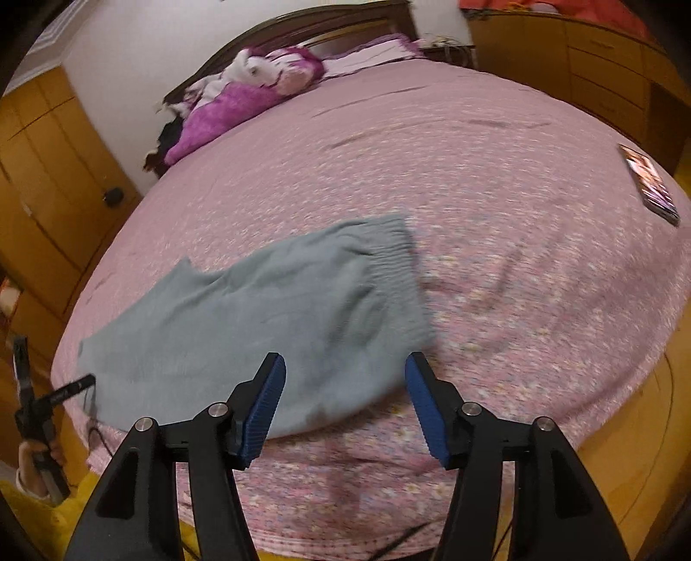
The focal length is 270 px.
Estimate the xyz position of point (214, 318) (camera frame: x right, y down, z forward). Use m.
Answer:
(-0.126, 0.028, 0.233)

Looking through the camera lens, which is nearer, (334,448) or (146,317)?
(334,448)

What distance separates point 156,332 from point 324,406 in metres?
0.24

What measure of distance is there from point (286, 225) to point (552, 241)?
267 mm

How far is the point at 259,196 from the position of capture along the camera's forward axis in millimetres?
362

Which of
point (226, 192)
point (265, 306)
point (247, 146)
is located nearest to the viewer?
point (265, 306)

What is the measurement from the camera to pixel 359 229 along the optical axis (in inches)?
8.03

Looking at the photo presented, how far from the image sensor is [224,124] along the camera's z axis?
1.12 m

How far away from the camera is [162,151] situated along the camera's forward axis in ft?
4.79

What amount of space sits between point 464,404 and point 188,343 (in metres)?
0.25

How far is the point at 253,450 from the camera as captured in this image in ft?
0.22

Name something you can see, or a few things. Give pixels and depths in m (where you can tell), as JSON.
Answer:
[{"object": "phone", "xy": [650, 190]}, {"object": "gathered waistband", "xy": [397, 250], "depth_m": 0.185}, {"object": "pants", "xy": [258, 311], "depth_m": 0.209}]

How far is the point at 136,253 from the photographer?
472mm

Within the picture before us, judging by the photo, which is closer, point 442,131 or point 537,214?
point 537,214

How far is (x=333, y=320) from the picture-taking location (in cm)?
17.0

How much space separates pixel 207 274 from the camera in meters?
0.28

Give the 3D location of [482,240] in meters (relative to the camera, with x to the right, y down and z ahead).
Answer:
(0.108, -0.039, 0.190)

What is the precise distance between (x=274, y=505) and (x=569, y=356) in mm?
206
